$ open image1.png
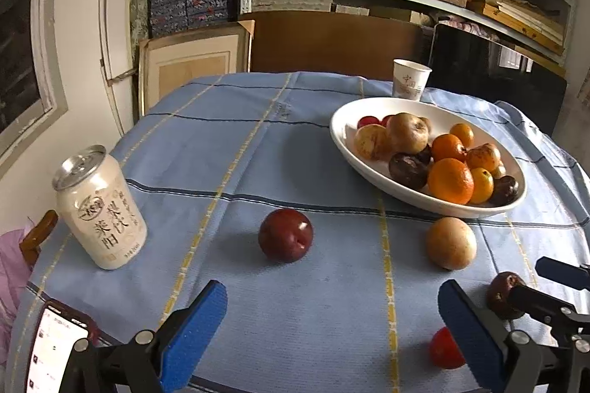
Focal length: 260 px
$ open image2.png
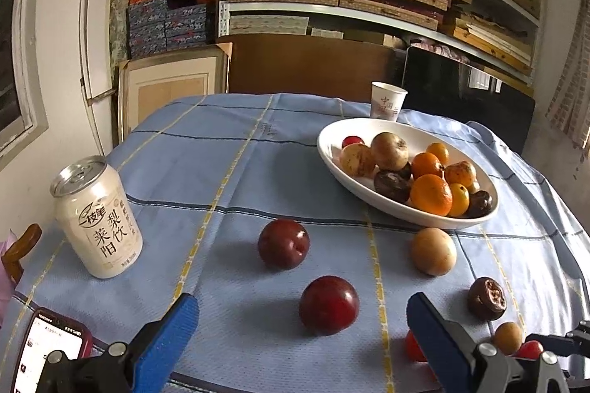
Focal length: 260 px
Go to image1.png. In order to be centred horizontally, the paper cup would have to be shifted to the left.
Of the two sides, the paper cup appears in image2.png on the right.
